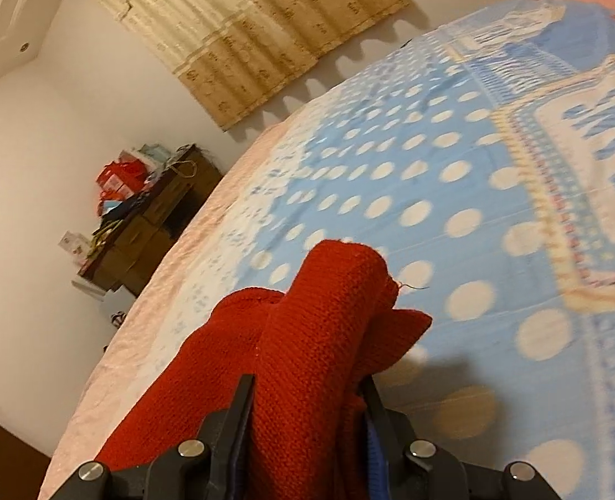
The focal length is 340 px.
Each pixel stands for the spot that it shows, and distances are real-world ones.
* **pixel x=144, y=239 / pixel x=395, y=47 distance:** 73.5 inches
* **pixel x=362, y=64 minus pixel x=465, y=483 depth:** 69.9 inches
* **pixel x=144, y=239 camera range:** 74.3 inches
* **depth of pixel x=377, y=326:** 4.7 inches
* **depth reading for pixel x=395, y=47:** 66.9 inches
